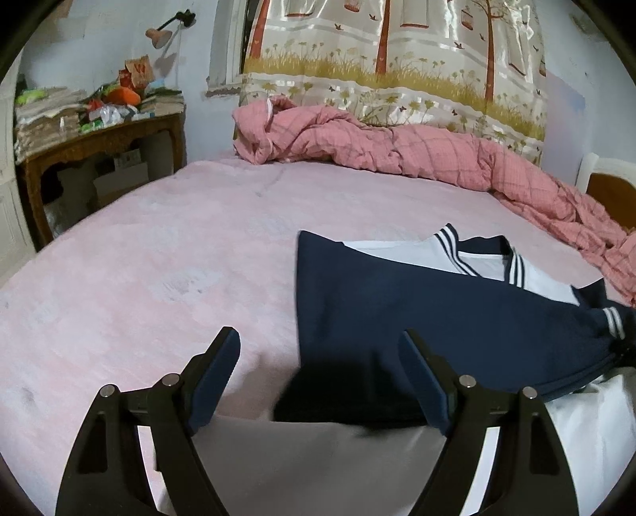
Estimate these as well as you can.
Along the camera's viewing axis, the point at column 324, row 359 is 16.8 centimetres out.
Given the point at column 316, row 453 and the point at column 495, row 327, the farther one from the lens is the point at column 495, row 327.
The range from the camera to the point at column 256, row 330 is 19.3 centimetres.
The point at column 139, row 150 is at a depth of 101.8 centimetres.
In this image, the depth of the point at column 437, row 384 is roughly 6.9 centimetres.
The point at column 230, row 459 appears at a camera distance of 10.0 centimetres.
